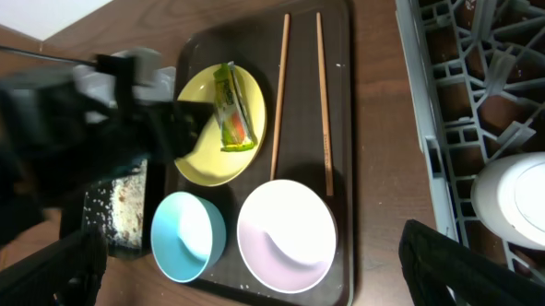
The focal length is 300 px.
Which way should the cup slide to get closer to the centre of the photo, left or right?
Right
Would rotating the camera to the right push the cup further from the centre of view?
Yes
